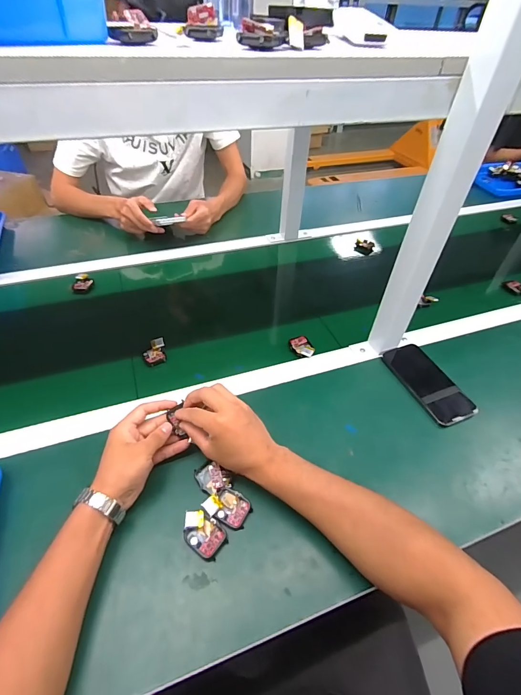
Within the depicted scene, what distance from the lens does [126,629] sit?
1.137ft

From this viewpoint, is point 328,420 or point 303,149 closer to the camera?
point 328,420

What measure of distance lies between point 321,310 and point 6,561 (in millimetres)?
850

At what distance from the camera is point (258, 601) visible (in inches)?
14.46

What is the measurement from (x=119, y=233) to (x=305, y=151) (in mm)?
497

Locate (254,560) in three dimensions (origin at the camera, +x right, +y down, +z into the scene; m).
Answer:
(-0.007, 0.241, 0.391)

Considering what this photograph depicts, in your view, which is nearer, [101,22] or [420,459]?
[101,22]

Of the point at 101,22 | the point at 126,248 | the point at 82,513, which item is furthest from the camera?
the point at 126,248

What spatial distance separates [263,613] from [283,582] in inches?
1.38

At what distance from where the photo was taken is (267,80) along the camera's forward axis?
313mm

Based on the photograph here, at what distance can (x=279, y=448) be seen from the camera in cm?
42.5

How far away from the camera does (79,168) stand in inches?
35.85

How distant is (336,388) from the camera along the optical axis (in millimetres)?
553

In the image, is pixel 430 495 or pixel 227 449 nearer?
pixel 227 449

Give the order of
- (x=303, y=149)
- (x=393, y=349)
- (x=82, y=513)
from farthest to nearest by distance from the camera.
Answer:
(x=303, y=149) > (x=393, y=349) > (x=82, y=513)

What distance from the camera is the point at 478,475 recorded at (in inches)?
18.60

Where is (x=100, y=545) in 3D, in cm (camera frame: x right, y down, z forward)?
(-16.8, 20.8, 36.2)

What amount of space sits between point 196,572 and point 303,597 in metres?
0.120

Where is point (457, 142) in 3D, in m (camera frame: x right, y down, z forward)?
(0.221, -0.230, 0.386)

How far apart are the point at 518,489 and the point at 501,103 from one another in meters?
0.464

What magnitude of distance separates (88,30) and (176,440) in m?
0.433

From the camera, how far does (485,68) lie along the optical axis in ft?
1.123

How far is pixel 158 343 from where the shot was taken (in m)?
0.606
